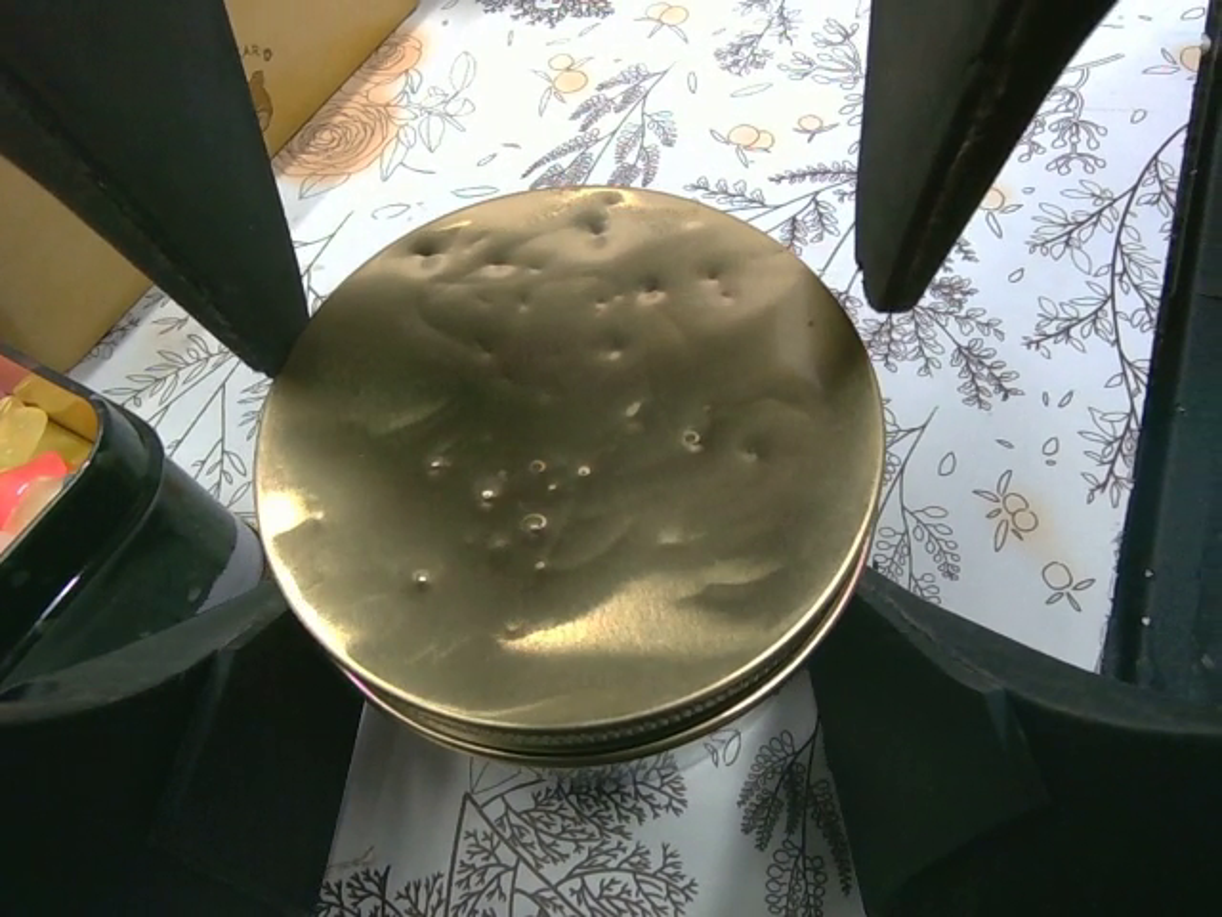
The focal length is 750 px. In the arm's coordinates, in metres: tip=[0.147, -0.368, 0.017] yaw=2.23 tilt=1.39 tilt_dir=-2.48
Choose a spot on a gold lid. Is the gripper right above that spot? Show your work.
Gold lid: pixel (569, 467)
Spot straight below the gripper: (588, 556)
Error right in the image ≈ 0.002 m
Error up in the image ≈ -0.013 m, after correcting for the viewing angle (in raw pixels, the point is above the landing spot)
Image right, in the arm's axes = (cos(yaw), sin(yaw)) = (cos(2.23), sin(2.23)) = (-0.612, 0.790)
Image up, in the arm's axes = (-sin(yaw), cos(yaw)) = (-0.790, -0.612)
Move = error right × image right + error up × image up = 0.002 × (-0.612, 0.790) + (-0.013) × (-0.790, -0.612) = (0.009, 0.010) m
New position = tip + move = (0.147, -0.368) + (0.009, 0.010) = (0.156, -0.358) m
Distance to move = √(0.009² + 0.010²) = 0.013 m
Lined up (within 0.02 m)? 0.013 < 0.02, so yes
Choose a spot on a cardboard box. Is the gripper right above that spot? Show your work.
Cardboard box: pixel (65, 285)
Spot straight below the gripper: (588, 556)
Error right in the image ≈ -0.130 m
Error up in the image ≈ 0.070 m
Image right, in the arm's axes = (cos(yaw), sin(yaw)) = (cos(2.23), sin(2.23)) = (-0.612, 0.790)
Image up, in the arm's axes = (-sin(yaw), cos(yaw)) = (-0.790, -0.612)
Move = error right × image right + error up × image up = -0.130 × (-0.612, 0.790) + 0.070 × (-0.790, -0.612) = (0.024, -0.146) m
New position = tip + move = (0.147, -0.368) + (0.024, -0.146) = (0.171, -0.514) m
Distance to move = √(0.024² + (-0.146)²) = 0.148 m
Lined up (within 0.02 m)? 0.148 ≥ 0.02, so no
